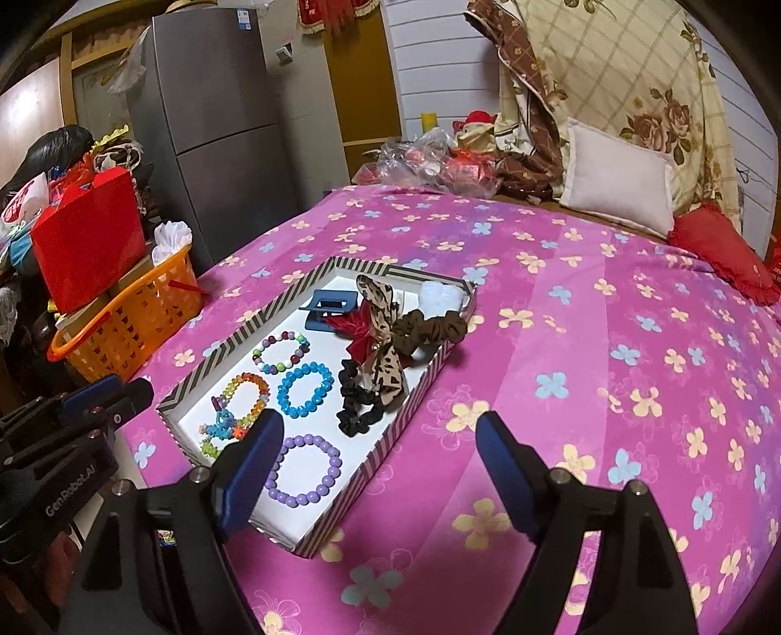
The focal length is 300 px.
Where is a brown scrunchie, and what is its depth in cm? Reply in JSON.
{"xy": [413, 331], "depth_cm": 27.0}
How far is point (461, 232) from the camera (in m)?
0.54
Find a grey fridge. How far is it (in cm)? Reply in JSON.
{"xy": [201, 106], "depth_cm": 76.7}
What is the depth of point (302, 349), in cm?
34.0
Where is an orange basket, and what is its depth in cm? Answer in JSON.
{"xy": [134, 325], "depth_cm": 35.4}
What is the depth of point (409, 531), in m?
0.18
